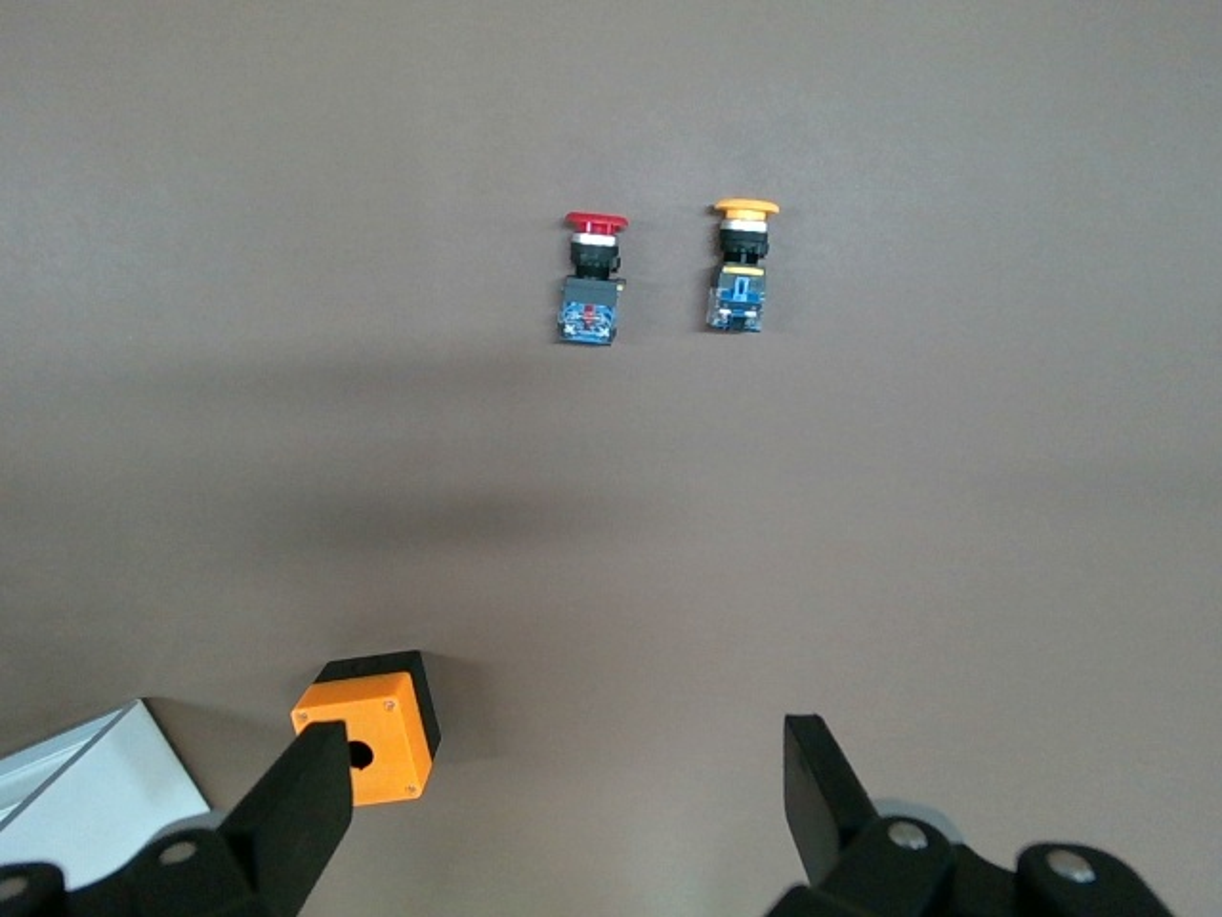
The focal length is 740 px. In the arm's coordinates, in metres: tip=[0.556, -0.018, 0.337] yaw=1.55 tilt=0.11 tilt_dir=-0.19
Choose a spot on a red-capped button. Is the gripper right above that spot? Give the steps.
Red-capped button: at (592, 277)
Where the gripper would land: (603, 436)
Error right in the picture ≈ -0.004 m
Error up in the picture ≈ 0.103 m
Picture right, in the arm's axes = (cos(yaw), sin(yaw)) = (cos(1.55), sin(1.55)) = (0.021, 1.000)
Picture up, in the arm's axes = (-sin(yaw), cos(yaw)) = (-1.000, 0.021)
Move = error right × picture right + error up × picture up = -0.004 × (0.021, 1.000) + 0.103 × (-1.000, 0.021) = (-0.103, -0.002) m
Goal = tip + move = (0.556, -0.018) + (-0.103, -0.002) = (0.453, -0.020) m
Distance to move = √((-0.103)² + (-0.002)²) = 0.103 m
Lined up (within 0.02 m)? 0.103 ≥ 0.02, so no
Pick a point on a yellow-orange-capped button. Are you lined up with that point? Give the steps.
Yellow-orange-capped button: at (741, 264)
Where the gripper would land: (603, 436)
Error right in the picture ≈ 0.085 m
Error up in the picture ≈ 0.110 m
Picture right, in the arm's axes = (cos(yaw), sin(yaw)) = (cos(1.55), sin(1.55)) = (0.021, 1.000)
Picture up, in the arm's axes = (-sin(yaw), cos(yaw)) = (-1.000, 0.021)
Move = error right × picture right + error up × picture up = 0.085 × (0.021, 1.000) + 0.110 × (-1.000, 0.021) = (-0.108, 0.087) m
Goal = tip + move = (0.556, -0.018) + (-0.108, 0.087) = (0.448, 0.069) m
Distance to move = √((-0.108)² + 0.087²) = 0.139 m
Lined up (within 0.02 m)? 0.139 ≥ 0.02, so no
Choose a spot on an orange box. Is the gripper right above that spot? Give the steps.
Orange box: at (367, 726)
Where the gripper would land: (603, 436)
Error right in the picture ≈ -0.155 m
Error up in the picture ≈ -0.178 m
Picture right, in the arm's axes = (cos(yaw), sin(yaw)) = (cos(1.55), sin(1.55)) = (0.021, 1.000)
Picture up, in the arm's axes = (-sin(yaw), cos(yaw)) = (-1.000, 0.021)
Move = error right × picture right + error up × picture up = -0.155 × (0.021, 1.000) + (-0.178) × (-1.000, 0.021) = (0.175, -0.159) m
Goal = tip + move = (0.556, -0.018) + (0.175, -0.159) = (0.731, -0.177) m
Distance to move = √(0.175² + (-0.159)²) = 0.236 m
Lined up (within 0.02 m)? 0.236 ≥ 0.02, so no
